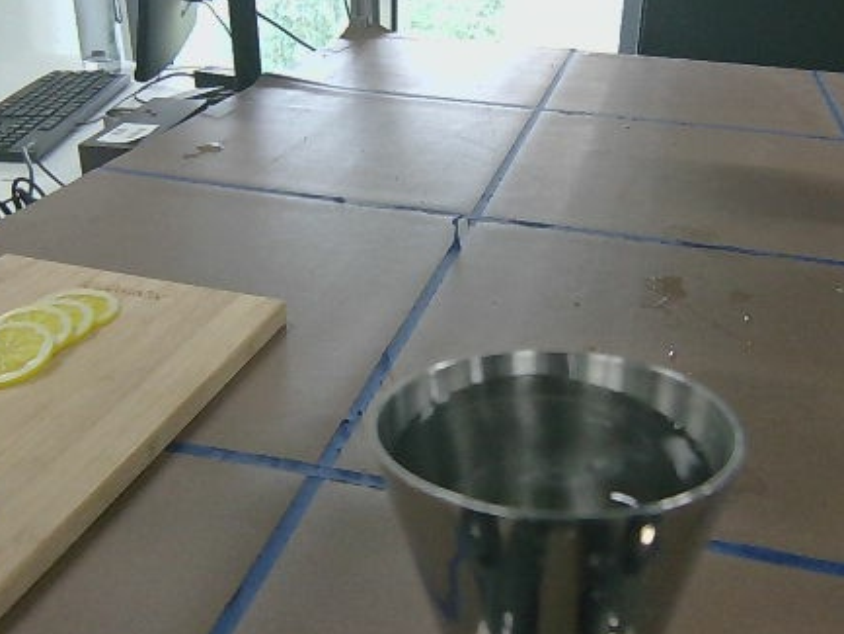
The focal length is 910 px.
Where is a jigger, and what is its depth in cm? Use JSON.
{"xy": [558, 595], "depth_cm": 16.1}
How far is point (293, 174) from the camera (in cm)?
95.3
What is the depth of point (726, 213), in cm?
90.0
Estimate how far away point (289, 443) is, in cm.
53.4
